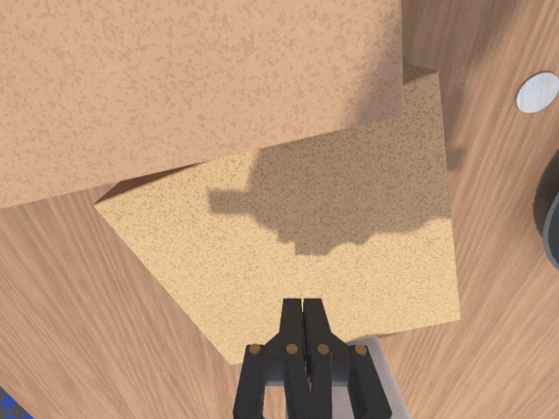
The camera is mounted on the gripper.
Question: Horizontal alignment with the coin at (536,92) requires moving which way, left or right?
Answer: Right.

Question: How much do the fingers need to go left or right to get in line with point (15,319), in cm? Round it.
Answer: 28 centimeters to the left.

Question: Which way should you move, and how far in each direction, so you point directly at the box at (306,229), in cm? Round it.
Answer: 0 centimeters to the right and 3 centimeters up.

Question: Which side would I find point (43,211) on relative to my fingers, left or right?
Answer: Left.

